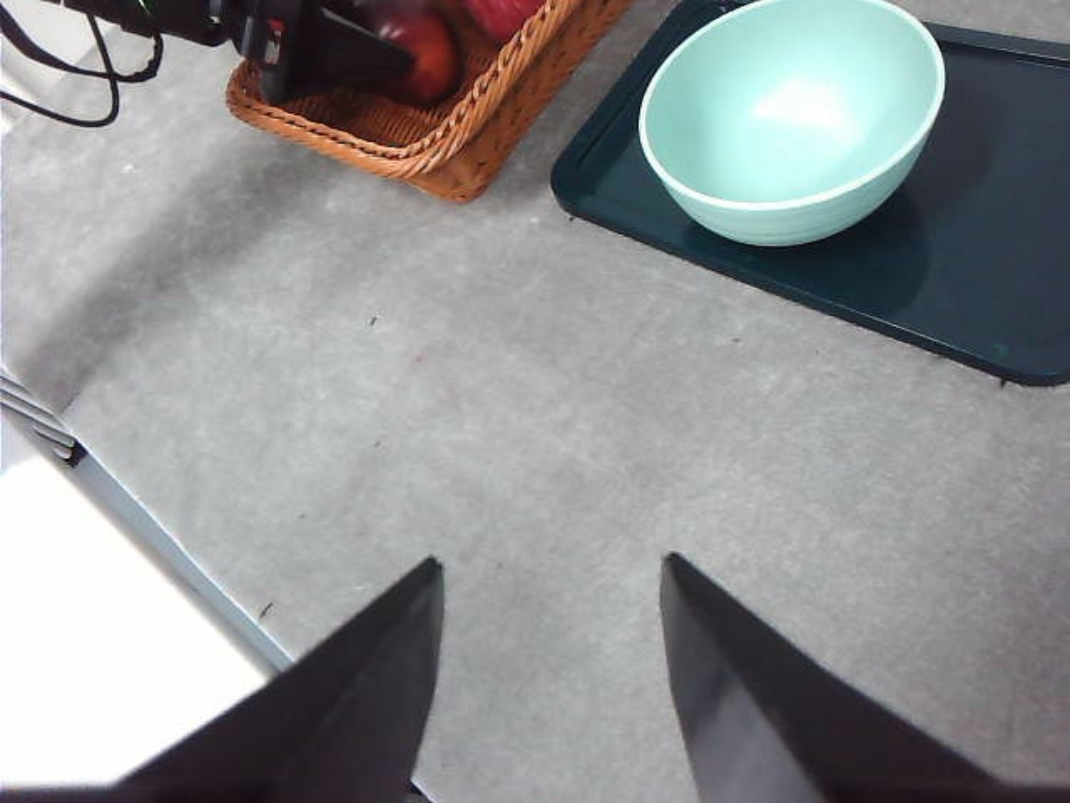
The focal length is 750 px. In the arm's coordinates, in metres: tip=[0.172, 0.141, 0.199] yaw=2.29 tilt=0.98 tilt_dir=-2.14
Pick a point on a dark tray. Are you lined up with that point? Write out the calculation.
Dark tray: pixel (957, 268)
Where the gripper would land if lowered vertically: (736, 735)
Offset right in the picture ~ 0.113 m
Offset up in the picture ~ 0.172 m
Picture right, in the arm's axes = (cos(yaw), sin(yaw)) = (cos(2.29), sin(2.29)) = (-0.659, 0.752)
Picture up, in the arm's axes = (-sin(yaw), cos(yaw)) = (-0.752, -0.659)
Move = offset right * picture right + offset up * picture up = 0.113 * (-0.659, 0.752) + 0.172 * (-0.752, -0.659) = (-0.204, -0.028) m
Goal = tip + move = (0.172, 0.141) + (-0.204, -0.028) = (-0.032, 0.113) m
Distance to move = sqrt((-0.204)**2 + (-0.028)**2) = 0.206 m
Lined up (within 0.02 m)? 0.206 >= 0.02, so no
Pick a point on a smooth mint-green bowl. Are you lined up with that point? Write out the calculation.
Smooth mint-green bowl: pixel (789, 116)
Where the gripper would land if lowered vertically: (736, 735)
Offset right in the picture ~ 0.063 m
Offset up in the picture ~ 0.271 m
Picture right, in the arm's axes = (cos(yaw), sin(yaw)) = (cos(2.29), sin(2.29)) = (-0.659, 0.752)
Picture up, in the arm's axes = (-sin(yaw), cos(yaw)) = (-0.752, -0.659)
Move = offset right * picture right + offset up * picture up = 0.063 * (-0.659, 0.752) + 0.271 * (-0.752, -0.659) = (-0.245, -0.131) m
Goal = tip + move = (0.172, 0.141) + (-0.245, -0.131) = (-0.073, 0.010) m
Distance to move = sqrt((-0.245)**2 + (-0.131)**2) = 0.278 m
Lined up (within 0.02 m)? 0.278 >= 0.02, so no
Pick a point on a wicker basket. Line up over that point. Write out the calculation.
Wicker basket: pixel (447, 149)
Where the gripper would land if lowered vertically: (736, 735)
Offset right in the picture ~ -0.096 m
Offset up in the picture ~ 0.258 m
Picture right, in the arm's axes = (cos(yaw), sin(yaw)) = (cos(2.29), sin(2.29)) = (-0.659, 0.752)
Picture up, in the arm's axes = (-sin(yaw), cos(yaw)) = (-0.752, -0.659)
Move = offset right * picture right + offset up * picture up = -0.096 * (-0.659, 0.752) + 0.258 * (-0.752, -0.659) = (-0.131, -0.242) m
Goal = tip + move = (0.172, 0.141) + (-0.131, -0.242) = (0.041, -0.101) m
Distance to move = sqrt((-0.131)**2 + (-0.242)**2) = 0.275 m
Lined up to begin with (within 0.02 m)? 0.275 >= 0.02, so no
